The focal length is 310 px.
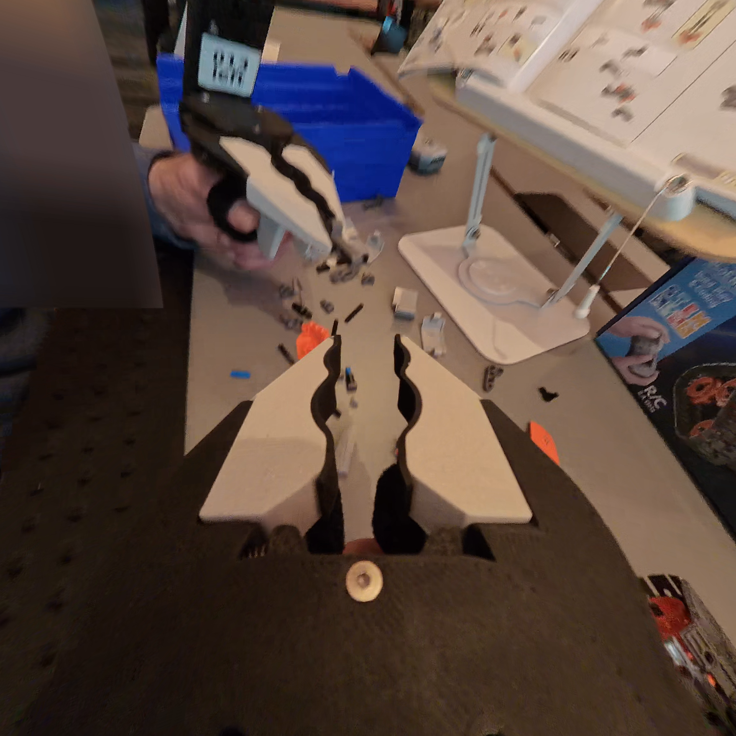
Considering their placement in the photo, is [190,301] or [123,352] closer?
[123,352]

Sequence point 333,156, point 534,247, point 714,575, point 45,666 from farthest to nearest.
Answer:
point 534,247 → point 333,156 → point 714,575 → point 45,666

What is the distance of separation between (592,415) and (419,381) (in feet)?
0.950

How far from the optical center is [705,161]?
0.192 meters

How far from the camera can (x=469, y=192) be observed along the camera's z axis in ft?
1.730

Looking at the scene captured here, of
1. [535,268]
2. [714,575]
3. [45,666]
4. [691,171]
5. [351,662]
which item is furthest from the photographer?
[535,268]

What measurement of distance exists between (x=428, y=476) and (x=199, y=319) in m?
0.297

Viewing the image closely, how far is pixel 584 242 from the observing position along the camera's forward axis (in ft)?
1.600

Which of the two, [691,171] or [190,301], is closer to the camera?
[691,171]

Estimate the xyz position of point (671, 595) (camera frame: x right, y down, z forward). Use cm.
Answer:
(19.9, 15.0, 20.3)

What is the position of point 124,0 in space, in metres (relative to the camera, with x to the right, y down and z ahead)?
(-2.745, -4.133, 3.474)

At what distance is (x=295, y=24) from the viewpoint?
111.8 centimetres

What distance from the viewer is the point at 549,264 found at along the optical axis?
0.438 meters

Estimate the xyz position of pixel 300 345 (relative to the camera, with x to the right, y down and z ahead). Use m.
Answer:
(-0.065, -0.021, 0.298)

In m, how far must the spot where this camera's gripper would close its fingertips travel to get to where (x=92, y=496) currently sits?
0.197

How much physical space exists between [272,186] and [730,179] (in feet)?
0.905

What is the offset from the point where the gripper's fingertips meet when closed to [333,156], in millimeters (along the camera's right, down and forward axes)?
(-44, -247, 231)

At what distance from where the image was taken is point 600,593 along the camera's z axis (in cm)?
5.2

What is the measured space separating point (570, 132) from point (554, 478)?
264 mm

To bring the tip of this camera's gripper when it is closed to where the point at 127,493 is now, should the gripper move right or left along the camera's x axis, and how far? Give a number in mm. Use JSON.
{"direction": "left", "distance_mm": 151}

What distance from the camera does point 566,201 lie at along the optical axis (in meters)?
0.561

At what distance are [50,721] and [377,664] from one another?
0.042m

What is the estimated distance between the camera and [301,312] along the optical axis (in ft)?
1.038

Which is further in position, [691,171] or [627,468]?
[627,468]

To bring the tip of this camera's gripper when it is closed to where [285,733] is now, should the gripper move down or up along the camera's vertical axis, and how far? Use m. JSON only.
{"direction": "down", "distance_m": 0.058}

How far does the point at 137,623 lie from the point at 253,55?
0.309 m

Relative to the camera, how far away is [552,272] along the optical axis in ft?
1.408
